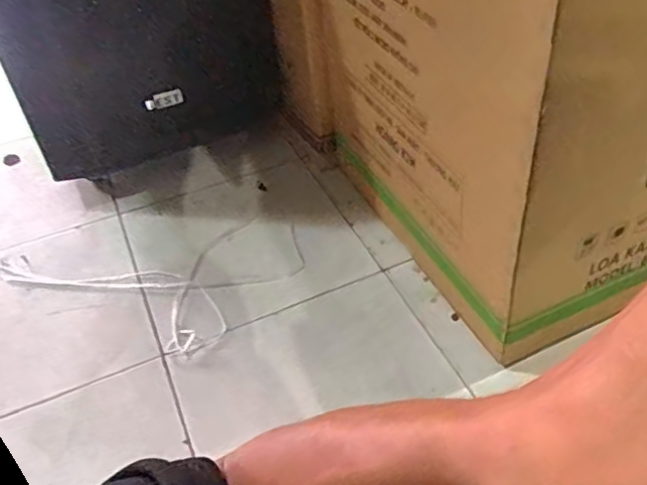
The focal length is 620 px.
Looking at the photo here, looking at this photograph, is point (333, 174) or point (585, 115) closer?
point (585, 115)

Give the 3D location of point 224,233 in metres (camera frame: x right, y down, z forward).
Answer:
(-0.190, -0.018, 1.212)

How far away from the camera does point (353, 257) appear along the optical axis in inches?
44.92

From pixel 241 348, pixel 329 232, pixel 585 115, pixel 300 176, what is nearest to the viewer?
pixel 585 115

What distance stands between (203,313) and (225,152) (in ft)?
1.336

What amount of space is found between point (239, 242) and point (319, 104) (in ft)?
1.074

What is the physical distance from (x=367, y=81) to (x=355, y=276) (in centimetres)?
33.8

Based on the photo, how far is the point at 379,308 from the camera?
1047mm

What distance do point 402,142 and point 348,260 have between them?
10.22 inches

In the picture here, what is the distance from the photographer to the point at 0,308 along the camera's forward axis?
1133 millimetres

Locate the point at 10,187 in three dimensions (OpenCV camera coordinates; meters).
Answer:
(-0.656, -0.116, 1.354)

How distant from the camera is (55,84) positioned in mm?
1203

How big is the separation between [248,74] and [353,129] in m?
0.252

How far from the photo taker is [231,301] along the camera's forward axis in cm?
109.2

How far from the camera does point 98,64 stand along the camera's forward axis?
3.807ft

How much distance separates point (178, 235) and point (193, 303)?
182mm

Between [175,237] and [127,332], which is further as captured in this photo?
[175,237]

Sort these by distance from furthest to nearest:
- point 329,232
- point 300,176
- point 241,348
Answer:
point 300,176 → point 329,232 → point 241,348

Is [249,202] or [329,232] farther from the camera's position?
[249,202]

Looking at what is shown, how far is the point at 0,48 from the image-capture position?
111.7 cm

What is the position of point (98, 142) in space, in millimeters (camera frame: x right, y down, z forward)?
(-473, -211, 1348)

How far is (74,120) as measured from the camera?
1292mm

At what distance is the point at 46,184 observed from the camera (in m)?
1.346
